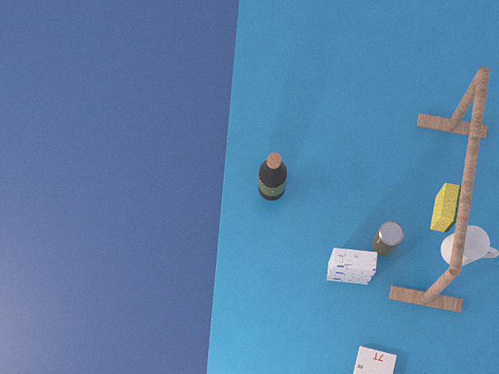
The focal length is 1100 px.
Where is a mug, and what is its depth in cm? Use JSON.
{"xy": [472, 245], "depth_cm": 212.1}
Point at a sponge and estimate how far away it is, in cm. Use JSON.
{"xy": [446, 208], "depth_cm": 216.1}
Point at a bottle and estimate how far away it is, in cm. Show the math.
Pixel: (272, 178)
Edge pixels: (259, 176), (286, 176)
Size in the image = 286 - 259 = 27 px
Physical size ≈ 5.8 cm
Depth = focal length × physical size / size in the image = 1100 × 5.8 / 27 = 236.3 cm
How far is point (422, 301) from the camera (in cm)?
240.2
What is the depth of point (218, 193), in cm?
310.4
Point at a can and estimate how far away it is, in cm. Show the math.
Pixel: (387, 238)
Edge pixels: (377, 233), (398, 244)
Size in the image = √((398 - 377)² + (244 - 233)²) = 24 px
Physical size ≈ 5.1 cm
Depth = focal length × physical size / size in the image = 1100 × 5.1 / 24 = 233.8 cm
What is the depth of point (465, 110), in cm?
237.1
